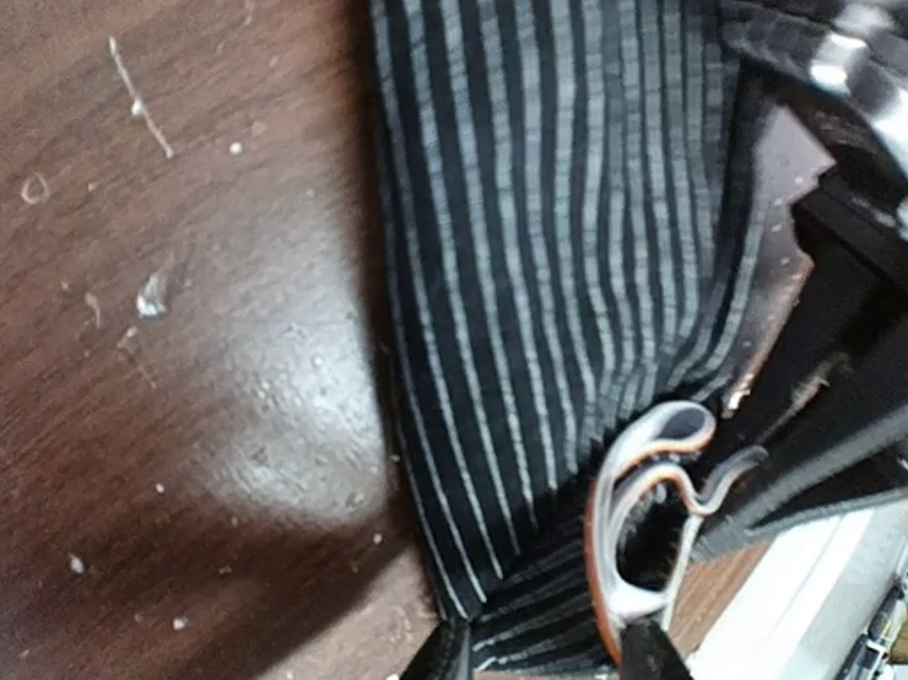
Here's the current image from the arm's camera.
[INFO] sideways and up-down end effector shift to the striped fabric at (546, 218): Left: 0.1 centimeters, up: 6.4 centimeters.
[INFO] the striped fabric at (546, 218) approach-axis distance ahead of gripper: 3.6 centimeters.
